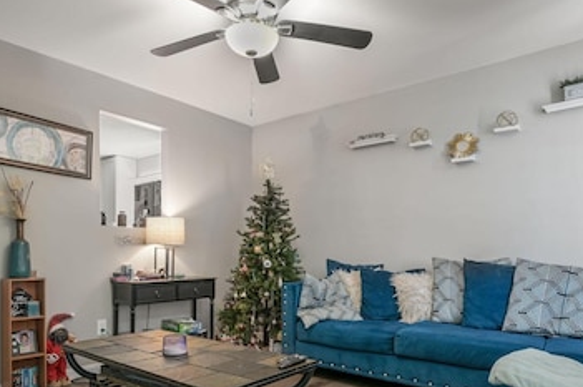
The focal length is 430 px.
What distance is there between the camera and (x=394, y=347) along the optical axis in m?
3.07

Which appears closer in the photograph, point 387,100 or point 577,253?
point 577,253

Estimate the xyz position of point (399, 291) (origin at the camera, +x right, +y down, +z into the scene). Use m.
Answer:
(0.93, 0.87, 3.68)

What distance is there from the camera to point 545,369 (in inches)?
69.3

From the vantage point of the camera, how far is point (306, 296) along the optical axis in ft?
12.3

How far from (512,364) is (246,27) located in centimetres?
212

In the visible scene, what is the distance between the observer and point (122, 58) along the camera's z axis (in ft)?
11.9

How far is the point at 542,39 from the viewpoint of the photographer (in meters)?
3.51

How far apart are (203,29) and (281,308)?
8.16 ft

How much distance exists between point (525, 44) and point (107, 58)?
332 centimetres

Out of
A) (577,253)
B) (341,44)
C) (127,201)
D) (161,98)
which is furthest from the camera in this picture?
(127,201)

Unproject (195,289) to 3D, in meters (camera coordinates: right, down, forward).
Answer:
(-1.01, 1.01, 4.27)

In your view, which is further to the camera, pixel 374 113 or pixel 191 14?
pixel 374 113

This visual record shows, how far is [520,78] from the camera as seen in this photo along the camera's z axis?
3759 millimetres

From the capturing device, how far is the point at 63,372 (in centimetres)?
316

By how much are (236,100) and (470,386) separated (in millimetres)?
3433

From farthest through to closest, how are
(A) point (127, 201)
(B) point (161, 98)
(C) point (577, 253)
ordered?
(A) point (127, 201), (B) point (161, 98), (C) point (577, 253)

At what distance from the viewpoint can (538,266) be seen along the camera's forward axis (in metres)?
3.19

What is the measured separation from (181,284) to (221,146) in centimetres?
174

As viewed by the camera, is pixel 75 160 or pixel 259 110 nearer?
pixel 75 160

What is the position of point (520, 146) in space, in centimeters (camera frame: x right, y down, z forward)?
(187, -35, 370)

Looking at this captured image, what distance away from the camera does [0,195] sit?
315 centimetres

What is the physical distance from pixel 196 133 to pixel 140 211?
6.72 feet
